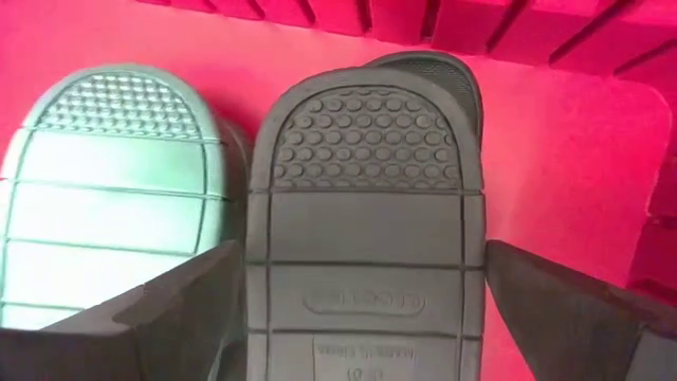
Reading this image like a line of English text, which would you reach first, the teal slide at <111, 181> or the black slide at <364, 191>?

the teal slide

If you cut out the black slide at <364, 191> and the teal slide at <111, 181> and pasted them in a row keeping their left-to-right order, which would be leftmost, the black slide at <364, 191> or the teal slide at <111, 181>?

the teal slide

